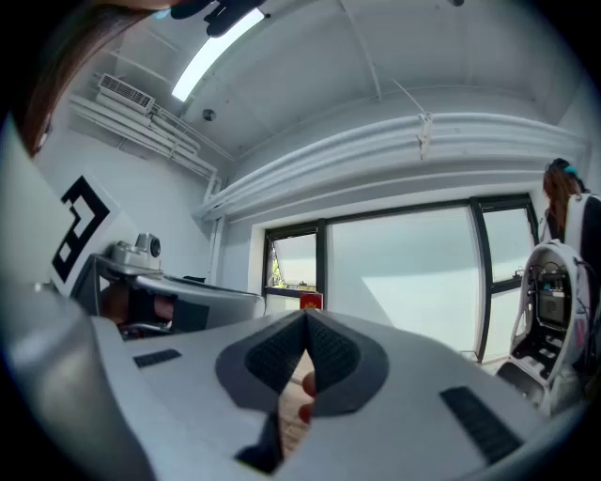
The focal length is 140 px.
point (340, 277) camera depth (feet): 5
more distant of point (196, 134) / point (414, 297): point (196, 134)
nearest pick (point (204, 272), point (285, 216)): point (285, 216)
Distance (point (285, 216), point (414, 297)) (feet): 5
